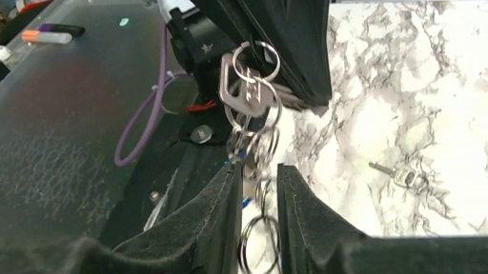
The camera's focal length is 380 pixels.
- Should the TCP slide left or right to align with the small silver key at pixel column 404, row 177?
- Right.
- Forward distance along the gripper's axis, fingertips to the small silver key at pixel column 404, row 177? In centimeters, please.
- Roughly 14.0 centimeters.
